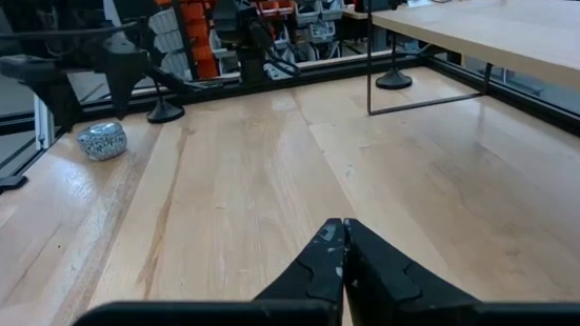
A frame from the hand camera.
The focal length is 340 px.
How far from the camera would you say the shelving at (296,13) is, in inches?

84.7 in.

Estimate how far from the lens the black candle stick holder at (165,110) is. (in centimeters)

63.6 cm.

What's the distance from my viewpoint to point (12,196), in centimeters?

45.4 cm.

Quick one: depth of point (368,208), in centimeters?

33.0 cm.

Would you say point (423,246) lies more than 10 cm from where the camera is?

Yes.

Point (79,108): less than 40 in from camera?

Yes.

